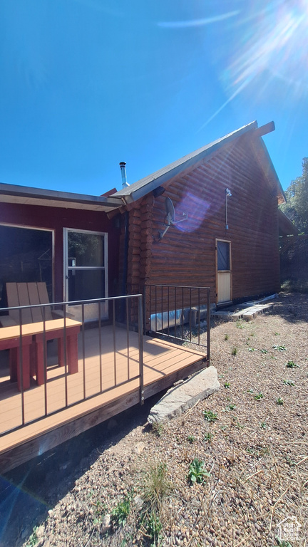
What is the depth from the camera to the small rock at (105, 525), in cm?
138.5
